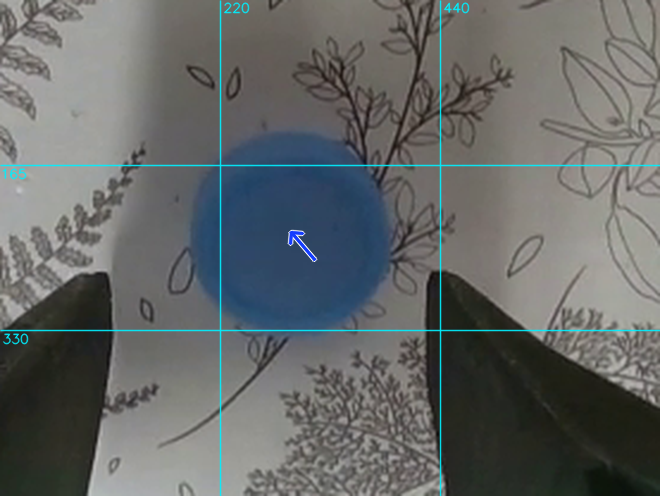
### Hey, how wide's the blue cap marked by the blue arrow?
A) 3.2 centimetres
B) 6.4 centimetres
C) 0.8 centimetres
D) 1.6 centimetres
A

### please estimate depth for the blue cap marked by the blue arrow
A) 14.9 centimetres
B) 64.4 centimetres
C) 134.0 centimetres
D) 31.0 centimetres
A

